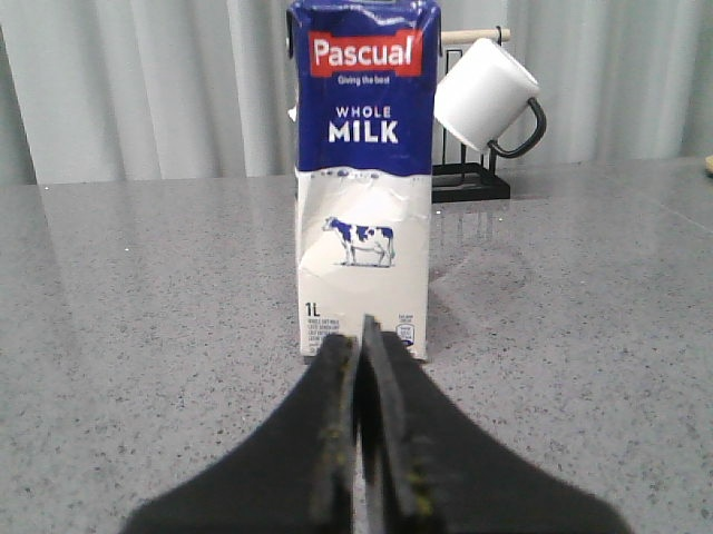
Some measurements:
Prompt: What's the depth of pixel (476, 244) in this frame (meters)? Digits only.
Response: 0.492

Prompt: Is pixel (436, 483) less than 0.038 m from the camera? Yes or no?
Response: No

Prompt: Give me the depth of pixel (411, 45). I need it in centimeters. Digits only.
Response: 25.7

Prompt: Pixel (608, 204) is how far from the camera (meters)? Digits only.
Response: 0.589

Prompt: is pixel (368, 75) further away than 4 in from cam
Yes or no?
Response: Yes

